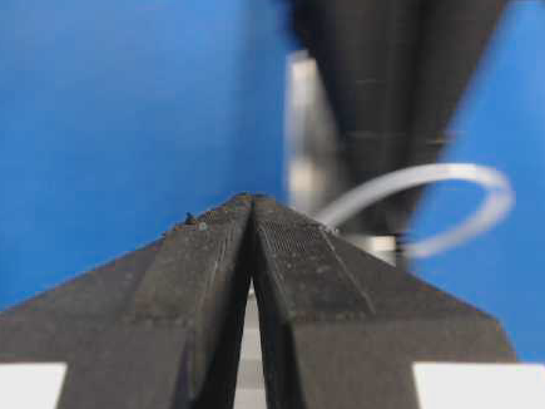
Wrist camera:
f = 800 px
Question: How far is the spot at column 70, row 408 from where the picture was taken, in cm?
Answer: approximately 6.5 centimeters

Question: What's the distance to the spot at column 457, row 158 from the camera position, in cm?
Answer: approximately 30.2 centimeters

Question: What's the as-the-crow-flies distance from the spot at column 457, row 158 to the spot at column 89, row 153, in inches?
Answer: approximately 5.4 inches

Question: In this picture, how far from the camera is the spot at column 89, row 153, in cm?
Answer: approximately 28.7 centimeters

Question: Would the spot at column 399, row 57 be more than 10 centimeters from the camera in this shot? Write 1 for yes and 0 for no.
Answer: 1

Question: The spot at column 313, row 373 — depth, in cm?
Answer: approximately 7.0 centimeters

